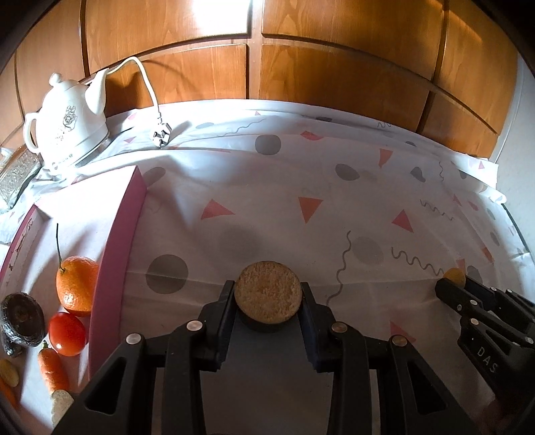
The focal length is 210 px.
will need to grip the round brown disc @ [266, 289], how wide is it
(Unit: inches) 1.3 inches.
